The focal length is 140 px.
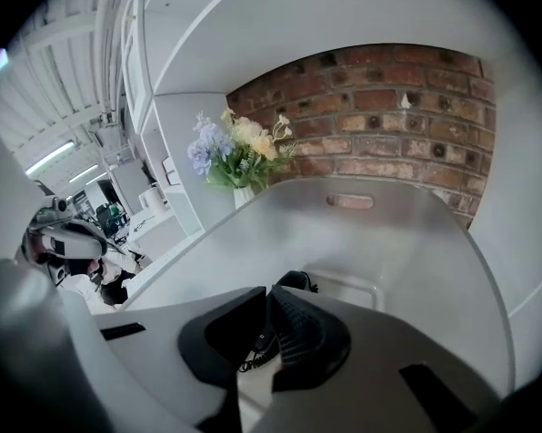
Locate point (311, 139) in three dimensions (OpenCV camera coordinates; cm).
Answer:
(12.0, -23.0, 37.1)

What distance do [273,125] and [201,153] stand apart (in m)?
0.294

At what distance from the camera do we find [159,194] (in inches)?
44.28

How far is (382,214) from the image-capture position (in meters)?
0.193

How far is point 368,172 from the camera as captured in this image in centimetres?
32.5

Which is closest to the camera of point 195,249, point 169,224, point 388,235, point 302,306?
point 302,306

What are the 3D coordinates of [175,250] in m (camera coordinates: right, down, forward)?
(-0.423, 0.152, 0.529)

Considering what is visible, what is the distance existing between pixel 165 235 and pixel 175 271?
47.98 inches

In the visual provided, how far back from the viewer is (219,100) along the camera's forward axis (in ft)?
1.109

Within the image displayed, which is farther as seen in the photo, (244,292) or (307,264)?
(307,264)

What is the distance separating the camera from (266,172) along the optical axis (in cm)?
33.0

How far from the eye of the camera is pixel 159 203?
111.0 centimetres

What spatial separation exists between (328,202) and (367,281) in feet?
0.689

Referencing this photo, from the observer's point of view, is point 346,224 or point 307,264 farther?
point 307,264

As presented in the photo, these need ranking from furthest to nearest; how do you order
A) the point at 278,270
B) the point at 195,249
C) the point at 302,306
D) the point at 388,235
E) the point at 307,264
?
1. the point at 307,264
2. the point at 278,270
3. the point at 388,235
4. the point at 195,249
5. the point at 302,306

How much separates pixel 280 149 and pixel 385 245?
12.02 inches

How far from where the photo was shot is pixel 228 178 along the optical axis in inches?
12.70

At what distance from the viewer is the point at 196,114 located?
299 millimetres

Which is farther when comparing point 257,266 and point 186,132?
point 186,132

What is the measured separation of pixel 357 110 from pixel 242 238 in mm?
398

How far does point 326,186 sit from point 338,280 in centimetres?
22.7

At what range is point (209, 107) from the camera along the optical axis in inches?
12.60

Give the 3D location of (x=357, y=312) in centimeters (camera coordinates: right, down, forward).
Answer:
(4.9, 5.3, 5.9)
